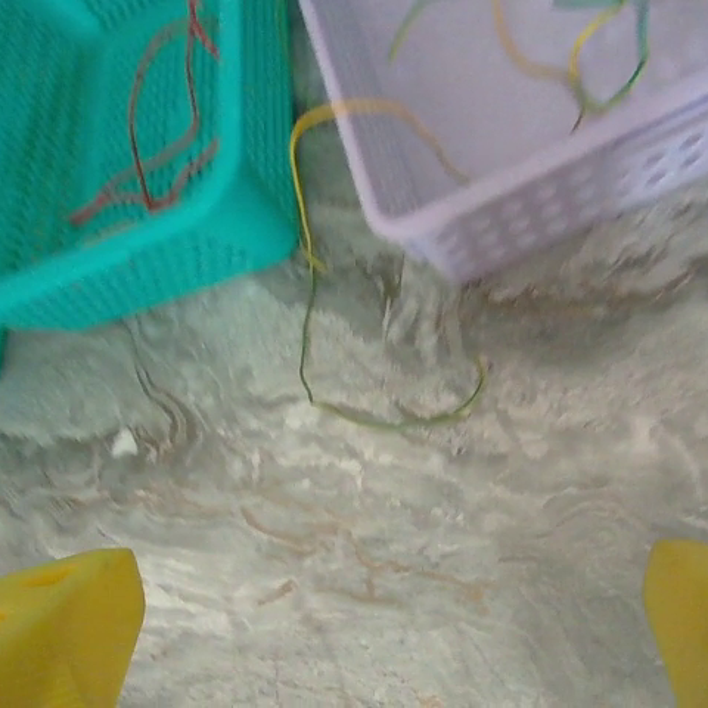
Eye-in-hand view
Relative to the gripper, where exactly is the lilac basket at [575, 164]: left/right, above/below, ahead/behind?
A: 6.9 cm to the right, 4.5 cm down, 15.2 cm forward B: 6.9 cm to the left, 4.5 cm down, 15.2 cm forward C: 6.9 cm to the left, 4.5 cm up, 15.2 cm forward D: 6.9 cm to the right, 4.5 cm up, 15.2 cm forward

D

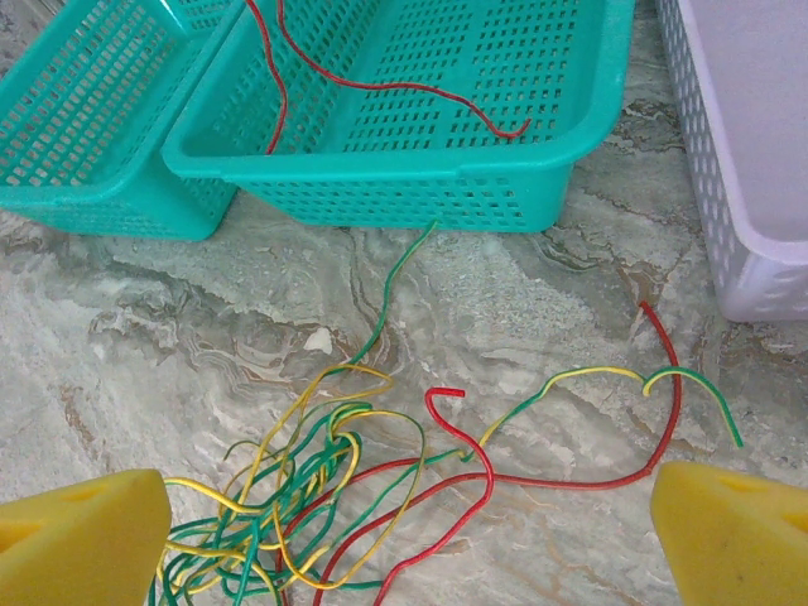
Relative to the gripper, where exactly is the pale lilac basket at [758, 152]: left/right, above/below, ahead/behind?
A: 20.3 cm to the right, 3.1 cm down, 22.2 cm forward B: 20.3 cm to the right, 3.1 cm up, 22.2 cm forward C: 20.3 cm to the left, 3.1 cm up, 22.2 cm forward D: 20.3 cm to the left, 3.1 cm down, 22.2 cm forward

B

